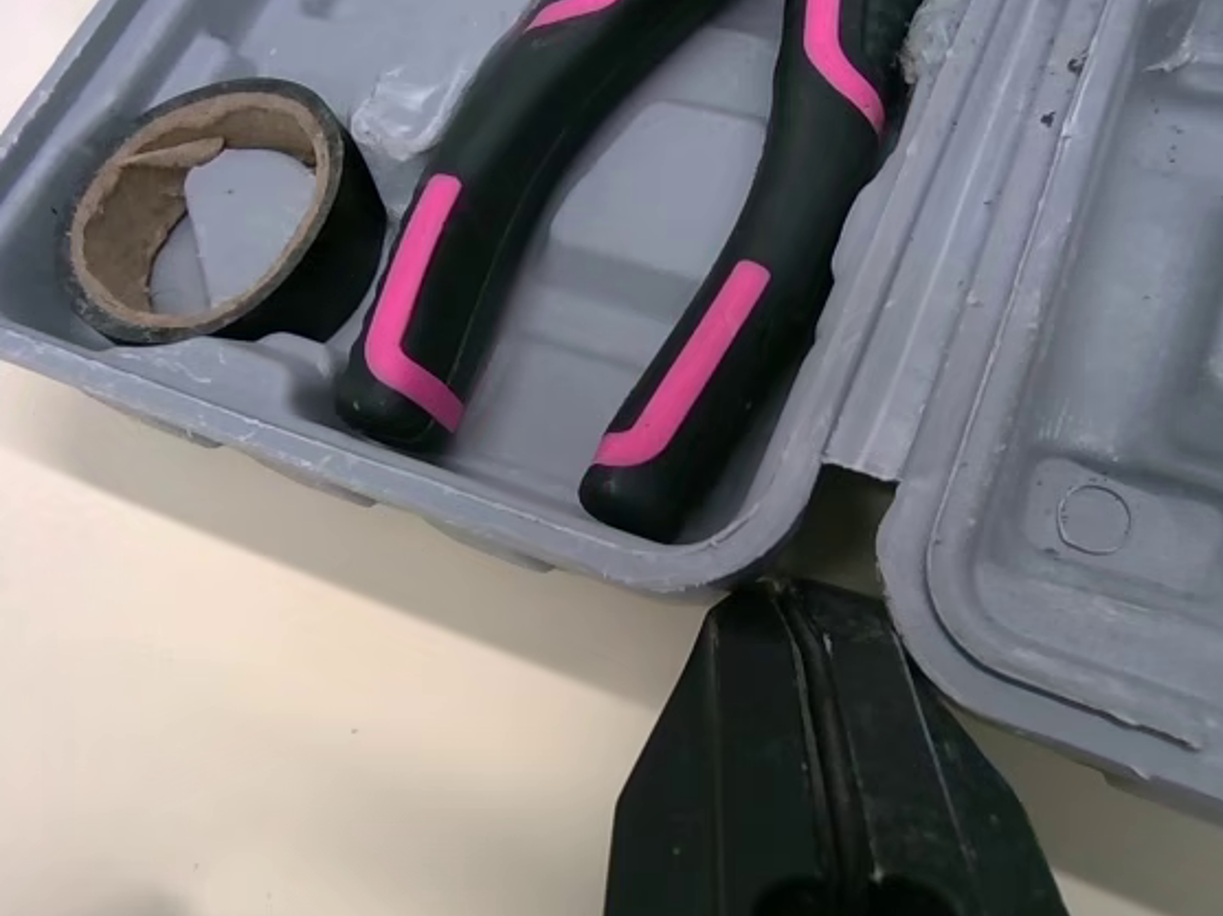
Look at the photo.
Measure the width of the black tape roll from the image. (Unit: cm) 4.4 cm.
